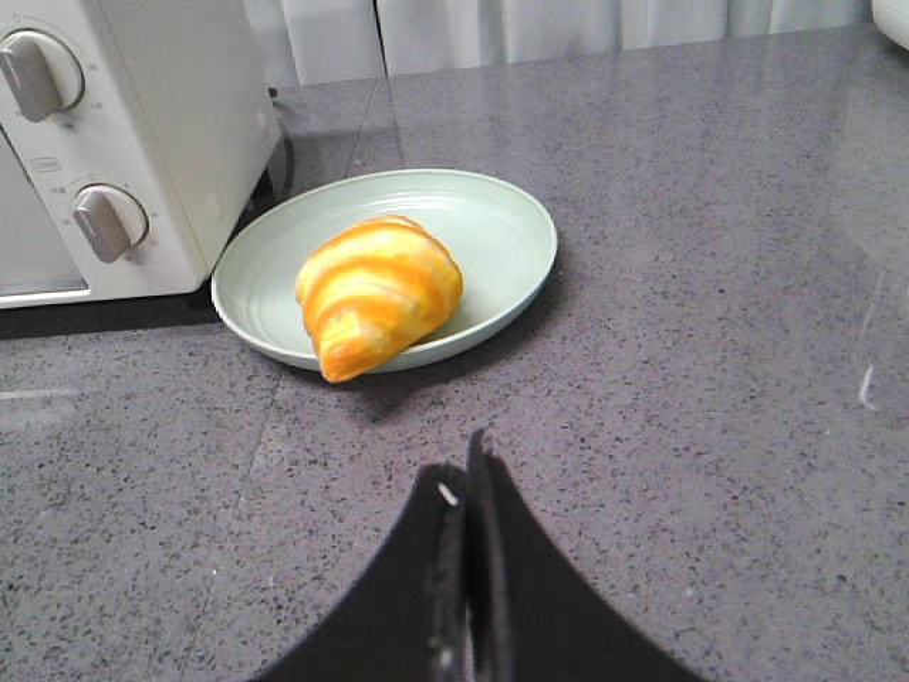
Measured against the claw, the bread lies left.
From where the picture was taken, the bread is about 31.5 centimeters away.
